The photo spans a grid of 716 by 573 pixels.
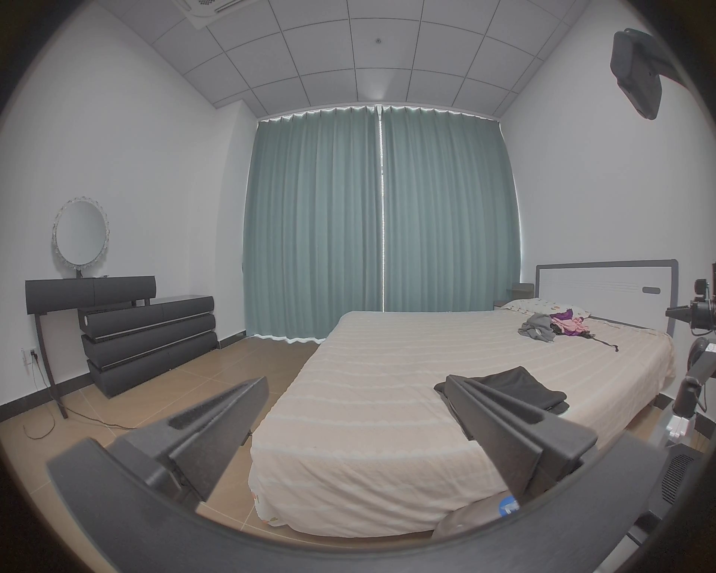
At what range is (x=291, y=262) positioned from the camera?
2122mm

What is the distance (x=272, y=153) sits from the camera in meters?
2.046

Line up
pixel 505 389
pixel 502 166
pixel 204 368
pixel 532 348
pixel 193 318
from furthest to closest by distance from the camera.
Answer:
pixel 502 166 → pixel 193 318 → pixel 204 368 → pixel 532 348 → pixel 505 389

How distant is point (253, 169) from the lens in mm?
2075

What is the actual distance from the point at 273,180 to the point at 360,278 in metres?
1.602

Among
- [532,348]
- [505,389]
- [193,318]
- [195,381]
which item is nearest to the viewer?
[505,389]

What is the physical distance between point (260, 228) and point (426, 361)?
2.243 meters

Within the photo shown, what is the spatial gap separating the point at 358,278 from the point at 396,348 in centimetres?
130.6

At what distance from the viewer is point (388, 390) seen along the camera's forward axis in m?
0.486

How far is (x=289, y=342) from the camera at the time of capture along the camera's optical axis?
2.138 metres

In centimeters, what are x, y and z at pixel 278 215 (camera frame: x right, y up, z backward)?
(-91.5, 83.2, -209.5)

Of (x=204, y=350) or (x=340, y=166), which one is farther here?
(x=340, y=166)

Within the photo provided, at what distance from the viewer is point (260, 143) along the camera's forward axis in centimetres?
204.5

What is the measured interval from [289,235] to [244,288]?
34.54 inches

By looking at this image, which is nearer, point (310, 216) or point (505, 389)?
point (505, 389)

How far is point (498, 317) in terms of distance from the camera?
131.3 cm

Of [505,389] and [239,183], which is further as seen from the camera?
[239,183]

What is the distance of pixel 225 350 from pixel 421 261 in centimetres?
222.7

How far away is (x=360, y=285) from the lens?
2.063 m

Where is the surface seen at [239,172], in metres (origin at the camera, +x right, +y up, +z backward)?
(-1.411, 1.362, -1.896)

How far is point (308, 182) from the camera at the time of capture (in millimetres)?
2033

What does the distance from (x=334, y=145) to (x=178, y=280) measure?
2284 millimetres

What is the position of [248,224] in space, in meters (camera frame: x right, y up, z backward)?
(-1.335, 0.765, -2.129)
